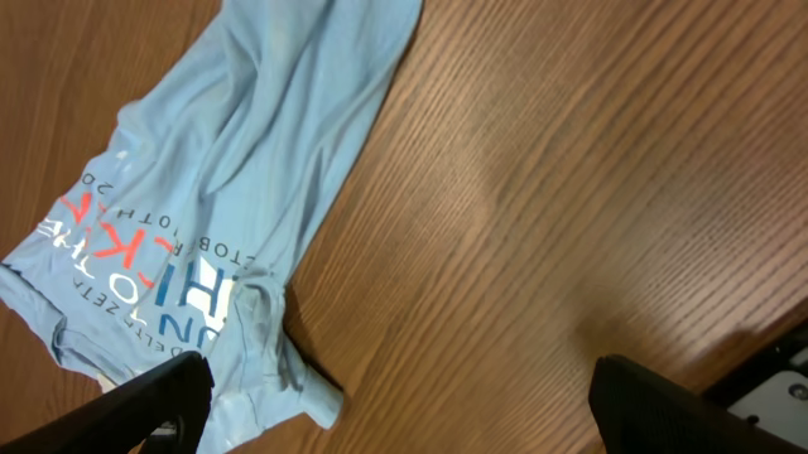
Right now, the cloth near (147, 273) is 41.3 cm from the gripper tips.
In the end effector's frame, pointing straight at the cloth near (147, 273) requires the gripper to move down.
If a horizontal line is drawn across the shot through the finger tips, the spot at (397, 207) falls above it.
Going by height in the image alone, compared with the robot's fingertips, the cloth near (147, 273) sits higher.
